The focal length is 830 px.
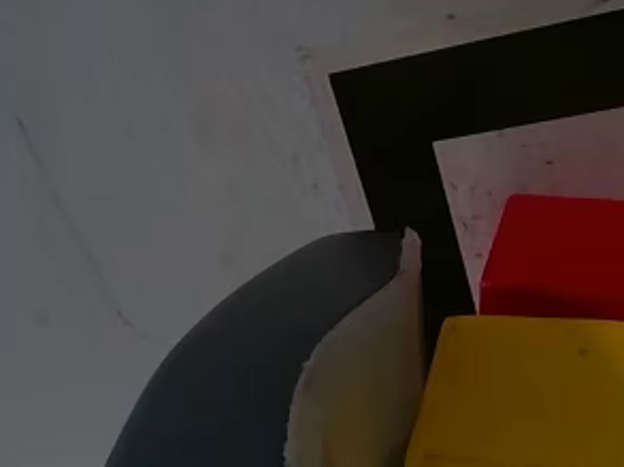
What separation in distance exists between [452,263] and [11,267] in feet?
0.396

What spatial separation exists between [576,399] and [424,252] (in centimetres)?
7.7

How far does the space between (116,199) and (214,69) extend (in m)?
0.045

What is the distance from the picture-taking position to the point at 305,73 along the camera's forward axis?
0.593 feet

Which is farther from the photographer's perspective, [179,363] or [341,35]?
[341,35]

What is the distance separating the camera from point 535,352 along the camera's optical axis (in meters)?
0.128

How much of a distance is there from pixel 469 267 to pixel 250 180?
0.054 meters

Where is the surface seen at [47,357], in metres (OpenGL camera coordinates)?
(-0.075, -0.036, -0.245)

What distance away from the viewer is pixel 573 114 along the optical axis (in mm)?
164

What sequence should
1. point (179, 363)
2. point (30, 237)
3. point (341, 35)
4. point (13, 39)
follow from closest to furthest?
point (179, 363) < point (341, 35) < point (13, 39) < point (30, 237)

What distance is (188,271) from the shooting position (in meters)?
0.215

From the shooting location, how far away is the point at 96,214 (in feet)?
0.708

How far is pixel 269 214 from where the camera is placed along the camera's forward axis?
19.9cm

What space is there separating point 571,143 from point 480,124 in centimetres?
1.9

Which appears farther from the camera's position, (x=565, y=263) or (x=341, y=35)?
(x=341, y=35)

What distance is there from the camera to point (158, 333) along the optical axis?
227mm

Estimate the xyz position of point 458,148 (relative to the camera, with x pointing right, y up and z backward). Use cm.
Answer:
(3.1, 1.8, -17.6)

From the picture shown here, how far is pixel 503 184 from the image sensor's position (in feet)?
0.577

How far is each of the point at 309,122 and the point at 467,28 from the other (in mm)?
40

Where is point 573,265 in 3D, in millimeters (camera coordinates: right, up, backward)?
(49, -6, -152)

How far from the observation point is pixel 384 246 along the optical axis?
0.380ft

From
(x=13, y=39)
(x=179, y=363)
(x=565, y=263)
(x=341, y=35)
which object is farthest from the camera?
(x=13, y=39)
